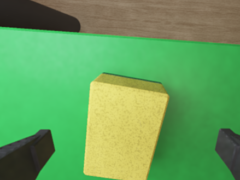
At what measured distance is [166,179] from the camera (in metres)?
0.194

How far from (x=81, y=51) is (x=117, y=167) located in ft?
0.401

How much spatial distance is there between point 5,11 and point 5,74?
0.285 meters

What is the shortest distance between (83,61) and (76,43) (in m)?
0.018

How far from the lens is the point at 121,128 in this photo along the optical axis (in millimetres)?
128

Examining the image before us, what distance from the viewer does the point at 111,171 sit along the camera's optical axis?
14.6cm

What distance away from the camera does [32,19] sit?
1.467 ft

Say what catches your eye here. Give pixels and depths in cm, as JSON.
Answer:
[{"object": "sponge", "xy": [123, 126], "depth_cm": 12.7}]

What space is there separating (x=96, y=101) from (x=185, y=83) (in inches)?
3.74

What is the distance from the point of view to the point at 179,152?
6.97 inches

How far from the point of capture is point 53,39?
150 mm

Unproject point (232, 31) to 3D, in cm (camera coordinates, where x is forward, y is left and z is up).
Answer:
(69.6, -59.8, 30.8)

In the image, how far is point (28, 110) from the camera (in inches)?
7.11

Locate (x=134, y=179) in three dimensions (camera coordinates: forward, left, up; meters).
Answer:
(0.147, -0.016, -0.093)

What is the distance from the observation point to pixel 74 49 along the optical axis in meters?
0.151
